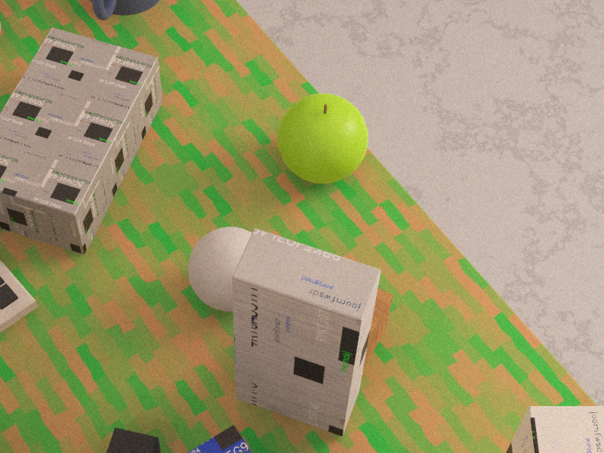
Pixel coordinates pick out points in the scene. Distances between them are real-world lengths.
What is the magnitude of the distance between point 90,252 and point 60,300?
0.160 feet

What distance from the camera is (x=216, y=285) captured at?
89.4cm

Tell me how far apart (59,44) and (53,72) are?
32mm

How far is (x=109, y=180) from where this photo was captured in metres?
0.970

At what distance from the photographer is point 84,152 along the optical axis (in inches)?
37.21

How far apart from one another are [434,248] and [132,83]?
0.288m

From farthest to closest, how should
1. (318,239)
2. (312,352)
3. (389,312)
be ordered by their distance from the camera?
(318,239) → (389,312) → (312,352)

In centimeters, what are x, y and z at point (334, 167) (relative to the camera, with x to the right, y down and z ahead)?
(2.7, -4.8, 96.8)

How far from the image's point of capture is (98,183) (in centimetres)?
94.6

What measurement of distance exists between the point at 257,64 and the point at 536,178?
3.269 feet

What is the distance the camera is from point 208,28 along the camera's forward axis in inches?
43.38

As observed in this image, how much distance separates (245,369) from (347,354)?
4.20 inches

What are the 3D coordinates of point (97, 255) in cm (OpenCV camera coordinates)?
(-16.8, 2.4, 96.6)

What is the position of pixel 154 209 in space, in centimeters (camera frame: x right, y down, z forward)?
(-12.5, -1.4, 99.2)

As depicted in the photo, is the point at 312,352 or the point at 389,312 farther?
the point at 389,312

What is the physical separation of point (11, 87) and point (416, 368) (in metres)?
0.444

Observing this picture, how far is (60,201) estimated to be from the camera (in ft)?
3.017

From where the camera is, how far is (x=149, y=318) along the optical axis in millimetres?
936

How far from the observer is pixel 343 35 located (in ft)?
6.984

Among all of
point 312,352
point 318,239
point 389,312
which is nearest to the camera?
point 312,352

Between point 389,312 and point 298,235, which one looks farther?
point 298,235

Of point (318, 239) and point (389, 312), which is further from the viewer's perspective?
point (318, 239)

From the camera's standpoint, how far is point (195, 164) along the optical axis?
1.018 m
